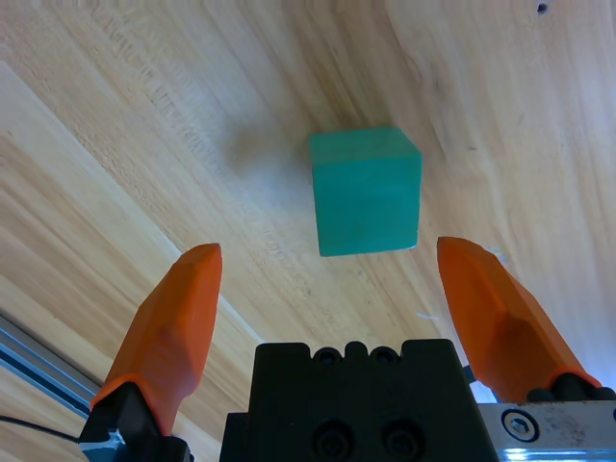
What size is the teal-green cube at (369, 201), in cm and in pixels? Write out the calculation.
Actual size: about 5.3 cm
Endpoints: (363, 130), (374, 251)
Size in the image = sqrt((374 - 363)^2 + (251 - 130)^2) = 121 px
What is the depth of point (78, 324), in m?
0.224
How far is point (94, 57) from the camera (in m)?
0.150
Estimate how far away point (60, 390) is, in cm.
23.2
